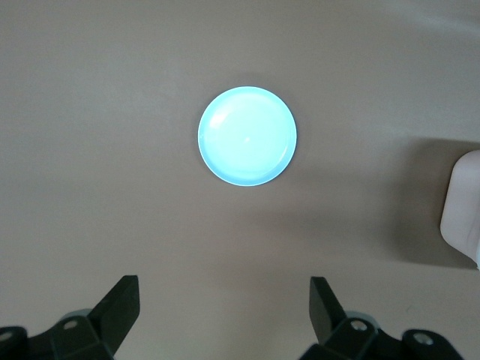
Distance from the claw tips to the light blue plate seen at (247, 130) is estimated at 16.8 in.
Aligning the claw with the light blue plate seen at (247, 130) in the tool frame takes 0.8 in right and 5.0 in up.
